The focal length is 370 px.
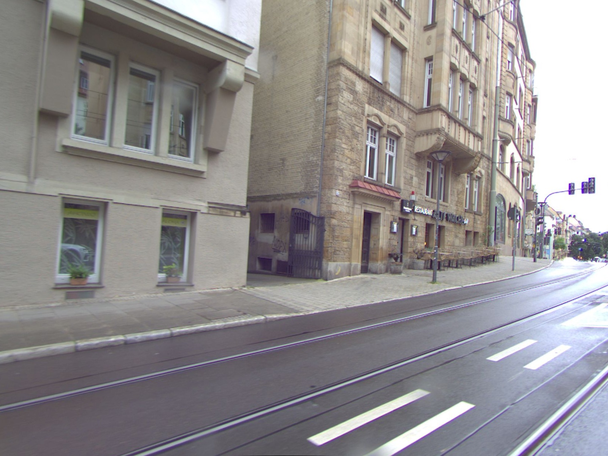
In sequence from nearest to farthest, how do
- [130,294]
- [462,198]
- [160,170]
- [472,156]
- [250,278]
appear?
[130,294]
[160,170]
[250,278]
[472,156]
[462,198]

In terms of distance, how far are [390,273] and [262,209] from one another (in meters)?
5.42

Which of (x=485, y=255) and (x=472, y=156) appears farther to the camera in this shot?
(x=485, y=255)

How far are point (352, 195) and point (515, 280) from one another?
6526 mm

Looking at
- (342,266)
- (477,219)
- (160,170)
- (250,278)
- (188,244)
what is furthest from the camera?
(477,219)

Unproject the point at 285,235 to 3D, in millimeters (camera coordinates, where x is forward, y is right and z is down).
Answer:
(13672, -689, 252)

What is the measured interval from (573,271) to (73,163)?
771 inches

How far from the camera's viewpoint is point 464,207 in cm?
2142

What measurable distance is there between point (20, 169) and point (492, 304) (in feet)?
32.8

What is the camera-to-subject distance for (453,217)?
20.2 m

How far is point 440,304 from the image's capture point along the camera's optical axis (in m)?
8.40

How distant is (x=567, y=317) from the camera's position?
23.5 feet

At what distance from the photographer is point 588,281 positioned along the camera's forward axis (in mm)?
13240

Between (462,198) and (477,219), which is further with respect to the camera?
(477,219)

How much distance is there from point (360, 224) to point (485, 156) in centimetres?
1452

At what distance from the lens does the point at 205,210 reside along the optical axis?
916 cm

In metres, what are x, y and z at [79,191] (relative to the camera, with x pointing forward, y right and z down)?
(7.34, -4.52, -0.70)

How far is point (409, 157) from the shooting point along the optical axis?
16.5 meters

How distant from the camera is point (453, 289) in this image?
10.9m

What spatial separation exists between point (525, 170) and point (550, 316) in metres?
38.9

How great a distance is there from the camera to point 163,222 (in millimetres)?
9143

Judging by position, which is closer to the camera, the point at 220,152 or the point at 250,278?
the point at 220,152

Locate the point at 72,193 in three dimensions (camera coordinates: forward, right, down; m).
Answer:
(7.31, -4.64, -0.65)
